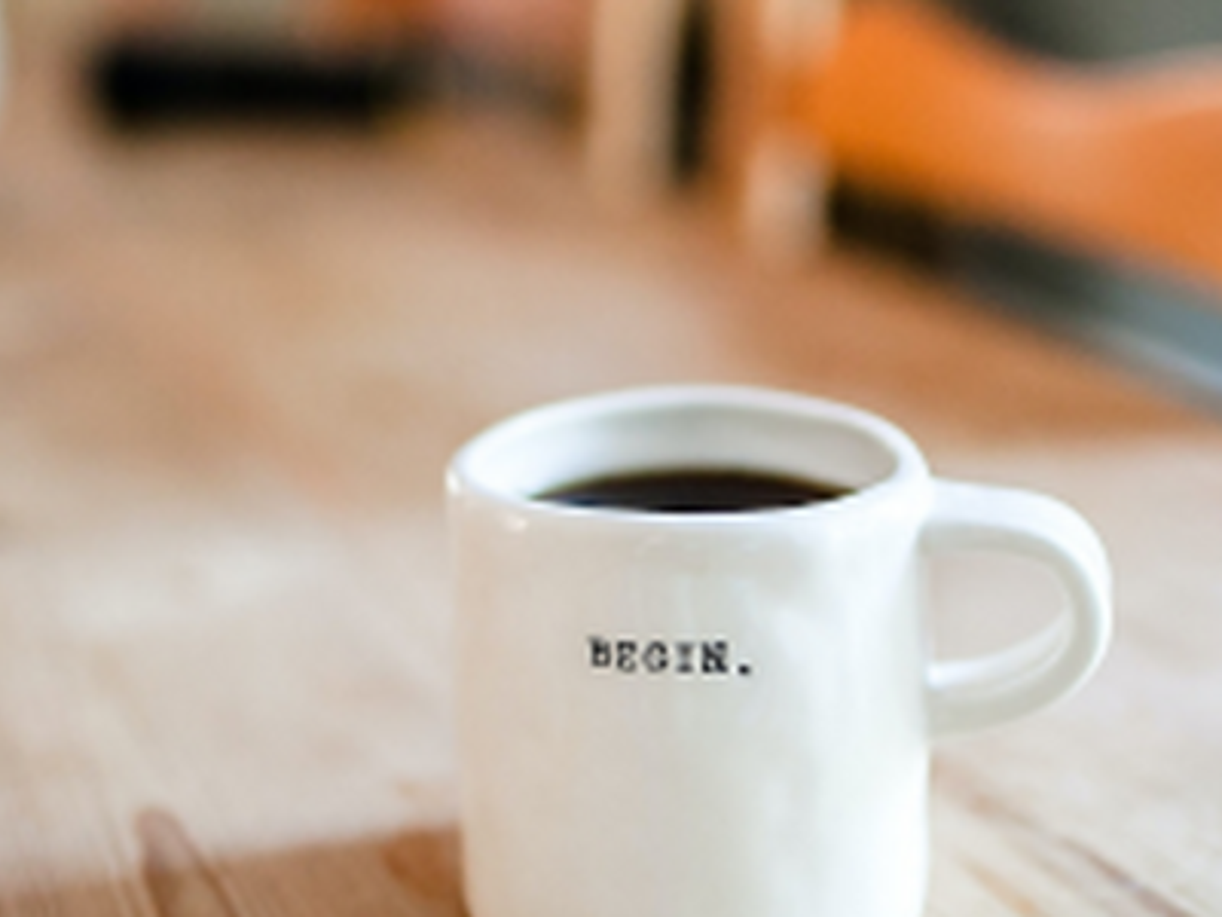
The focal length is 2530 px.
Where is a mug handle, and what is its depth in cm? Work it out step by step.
Position in the image: (1043, 649)
Endpoints: (1009, 719), (1028, 493)
Apparent size = √((1028 - 1009)² + (719 - 493)²) = 227 px
Real size ≈ 4.0 cm
Depth = focal length · real size / apparent size = 2530 · 4.0 / 227 = 44.6 cm
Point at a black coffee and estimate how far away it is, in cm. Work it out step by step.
Position in the image: (695, 490)
Endpoints: (539, 496), (844, 490)
Apparent size = √((844 - 539)² + (496 - 490)²) = 305 px
Real size ≈ 5.7 cm
Depth = focal length · real size / apparent size = 2530 · 5.7 / 305 = 47.3 cm
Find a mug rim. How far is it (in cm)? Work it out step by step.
Position in the image: (673, 398)
Endpoints: (453, 460), (918, 453)
Apparent size = √((918 - 453)² + (460 - 453)²) = 465 px
Real size ≈ 8.4 cm
Depth = focal length · real size / apparent size = 2530 · 8.4 / 465 = 45.7 cm
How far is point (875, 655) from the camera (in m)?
0.442
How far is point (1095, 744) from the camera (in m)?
0.546
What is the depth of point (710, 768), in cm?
43.6
